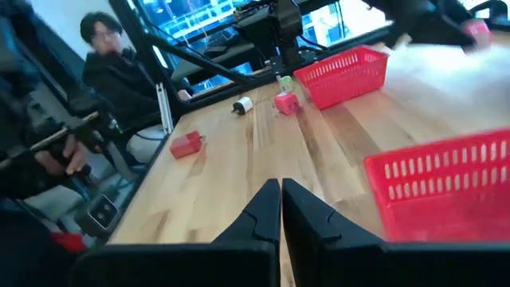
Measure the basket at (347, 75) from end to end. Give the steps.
Physical span ≈ 14.6 cm
Edges: (305, 90), (387, 60)
Apparent span = √((387 - 305)² + (90 - 60)²) = 87 px
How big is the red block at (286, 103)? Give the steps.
Physical span ≈ 4.7 cm
Edges: (275, 103), (299, 103)
Apparent span = 299 - 275 = 24 px
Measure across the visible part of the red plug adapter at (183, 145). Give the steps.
Physical span ≈ 6.7 cm
Edges: (171, 150), (202, 139)
Apparent span = √((202 - 171)² + (150 - 139)²) = 33 px
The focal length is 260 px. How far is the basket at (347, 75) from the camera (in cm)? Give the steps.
Depth = focal length · physical span / apparent span = 260 · 14.6 / 87 = 43.6 cm
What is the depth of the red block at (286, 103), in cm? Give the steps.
Depth = focal length · physical span / apparent span = 260 · 4.7 / 24 = 50.9 cm
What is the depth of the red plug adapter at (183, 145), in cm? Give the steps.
Depth = focal length · physical span / apparent span = 260 · 6.7 / 33 = 52.8 cm
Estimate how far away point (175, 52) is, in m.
0.686
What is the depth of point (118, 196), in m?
0.445
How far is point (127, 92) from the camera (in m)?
1.384
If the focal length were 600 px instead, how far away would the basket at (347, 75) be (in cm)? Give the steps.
Depth = focal length · physical span / apparent span = 600 · 14.6 / 87 = 100.7 cm
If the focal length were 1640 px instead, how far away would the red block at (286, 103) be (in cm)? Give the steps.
Depth = focal length · physical span / apparent span = 1640 · 4.7 / 24 = 321.2 cm
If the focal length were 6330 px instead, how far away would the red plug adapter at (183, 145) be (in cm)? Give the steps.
Depth = focal length · physical span / apparent span = 6330 · 6.7 / 33 = 1285.2 cm
